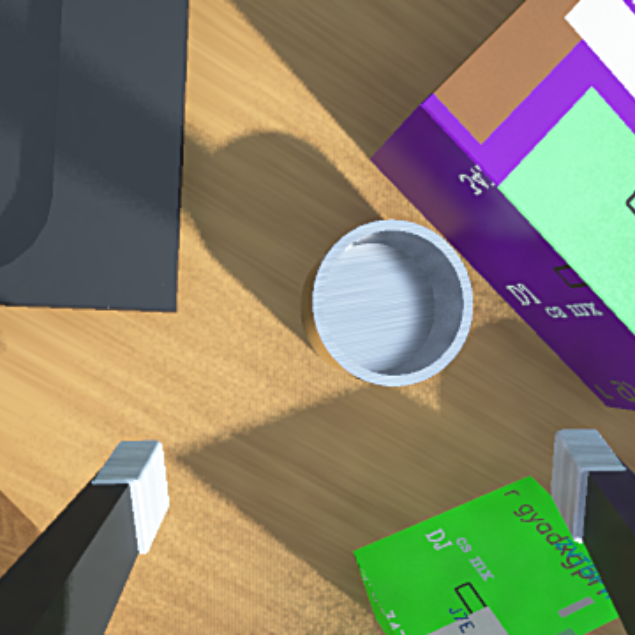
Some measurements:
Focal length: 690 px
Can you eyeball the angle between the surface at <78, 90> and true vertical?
about 90 deg
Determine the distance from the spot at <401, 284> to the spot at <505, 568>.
about 8 cm
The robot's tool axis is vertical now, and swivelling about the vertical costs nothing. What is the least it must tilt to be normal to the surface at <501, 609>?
about 68 deg
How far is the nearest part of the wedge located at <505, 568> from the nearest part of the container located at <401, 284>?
about 4 cm
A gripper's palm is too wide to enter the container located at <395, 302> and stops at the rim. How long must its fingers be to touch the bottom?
about 2 cm
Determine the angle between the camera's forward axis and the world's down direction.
about 10 deg
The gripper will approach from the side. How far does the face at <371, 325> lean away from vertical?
about 90 deg
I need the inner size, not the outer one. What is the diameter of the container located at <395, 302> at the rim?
about 4 cm
